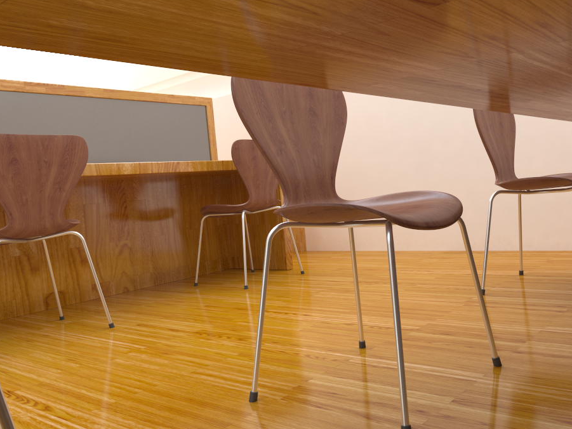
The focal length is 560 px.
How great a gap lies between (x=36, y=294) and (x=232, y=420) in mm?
1736

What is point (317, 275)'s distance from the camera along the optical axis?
2.80 m

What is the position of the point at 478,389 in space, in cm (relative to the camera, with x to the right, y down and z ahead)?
(38, 35, 110)

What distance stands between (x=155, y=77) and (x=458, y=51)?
4.62 metres

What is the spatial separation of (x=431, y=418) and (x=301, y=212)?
0.44 meters

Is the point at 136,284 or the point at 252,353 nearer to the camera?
the point at 252,353

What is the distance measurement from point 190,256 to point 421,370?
6.80 ft

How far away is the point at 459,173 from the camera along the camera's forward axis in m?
3.16

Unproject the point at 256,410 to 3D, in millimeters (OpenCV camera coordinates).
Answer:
(-58, 389, 1116)

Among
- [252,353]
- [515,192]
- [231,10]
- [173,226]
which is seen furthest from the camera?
[173,226]

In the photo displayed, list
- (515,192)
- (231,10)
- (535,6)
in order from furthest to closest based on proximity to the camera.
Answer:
(515,192) > (535,6) > (231,10)

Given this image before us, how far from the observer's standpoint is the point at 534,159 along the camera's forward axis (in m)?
2.89

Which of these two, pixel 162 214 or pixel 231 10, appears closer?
pixel 231 10

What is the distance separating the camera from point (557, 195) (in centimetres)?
283

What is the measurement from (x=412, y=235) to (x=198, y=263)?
1.34m

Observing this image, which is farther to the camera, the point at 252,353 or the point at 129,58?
the point at 252,353

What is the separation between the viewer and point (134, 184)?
290 cm

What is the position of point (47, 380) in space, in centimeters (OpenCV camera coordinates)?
(-61, 43, 146)

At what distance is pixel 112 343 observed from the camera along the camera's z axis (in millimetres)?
1786

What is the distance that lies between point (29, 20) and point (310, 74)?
0.33m

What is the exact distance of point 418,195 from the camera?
4.25 ft

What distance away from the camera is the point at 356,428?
98 cm

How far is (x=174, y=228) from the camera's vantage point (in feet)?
10.1
